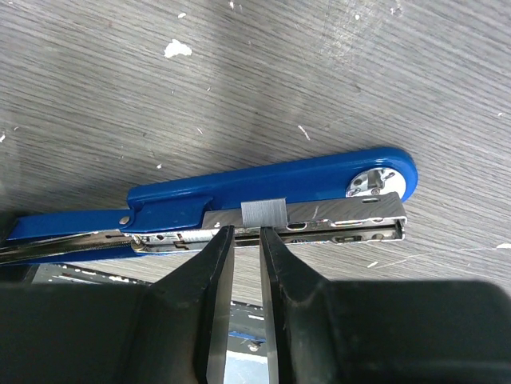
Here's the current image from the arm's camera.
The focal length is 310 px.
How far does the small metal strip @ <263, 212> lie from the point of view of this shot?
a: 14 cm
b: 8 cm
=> a: 14 cm
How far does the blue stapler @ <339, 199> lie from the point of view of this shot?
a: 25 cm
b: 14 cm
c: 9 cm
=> b: 14 cm
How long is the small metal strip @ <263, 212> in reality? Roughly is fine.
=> 2 cm
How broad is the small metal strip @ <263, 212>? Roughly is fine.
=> 1 cm
